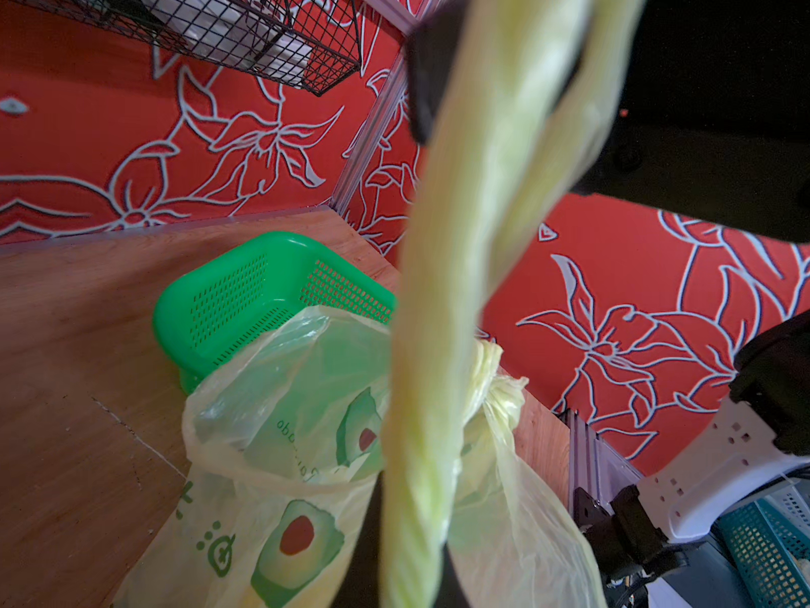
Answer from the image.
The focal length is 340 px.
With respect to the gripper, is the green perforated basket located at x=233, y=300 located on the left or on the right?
Left, I think.

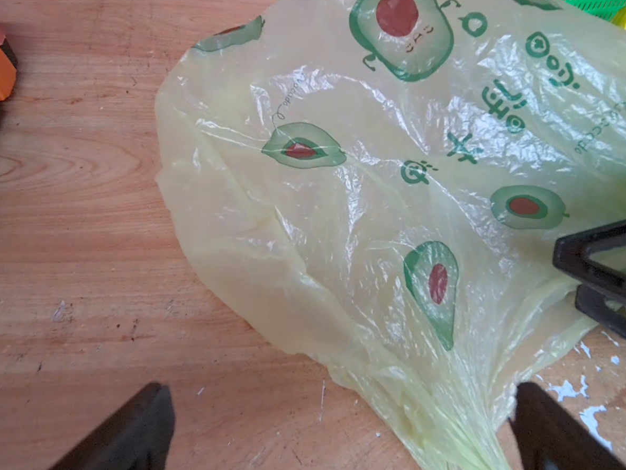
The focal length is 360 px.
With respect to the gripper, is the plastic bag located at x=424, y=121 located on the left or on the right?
Right, I think.

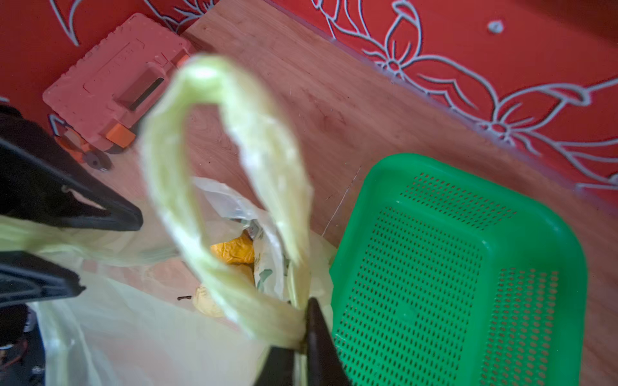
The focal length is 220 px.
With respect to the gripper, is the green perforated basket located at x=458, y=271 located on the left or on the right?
Right, I think.

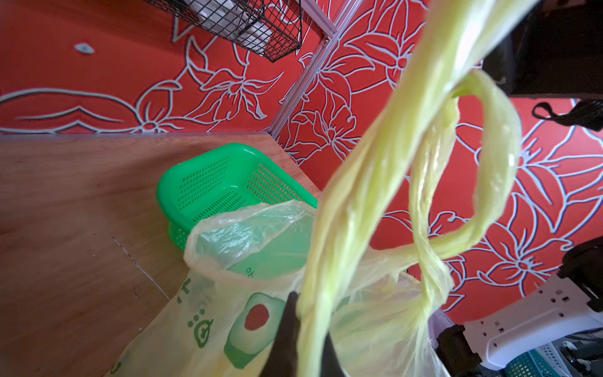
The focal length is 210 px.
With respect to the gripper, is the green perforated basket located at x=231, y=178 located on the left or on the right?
Left, I think.

